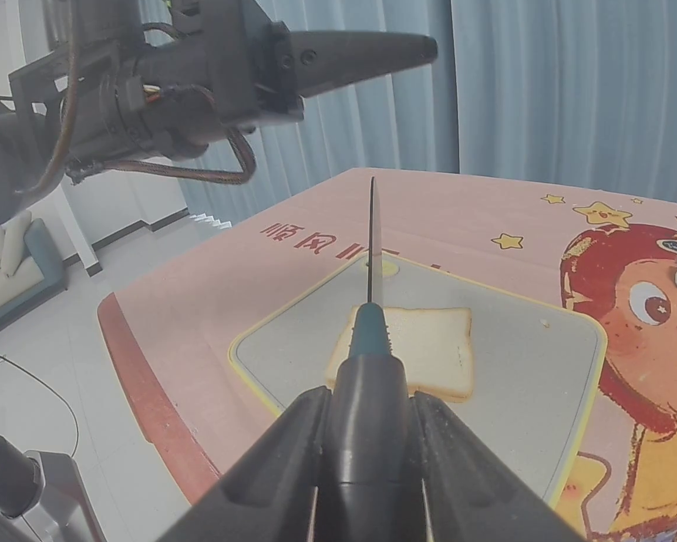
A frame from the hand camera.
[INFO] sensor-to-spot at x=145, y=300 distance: 36.9 cm
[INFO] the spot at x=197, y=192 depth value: 285.7 cm
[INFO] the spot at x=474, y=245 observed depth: 32.8 cm
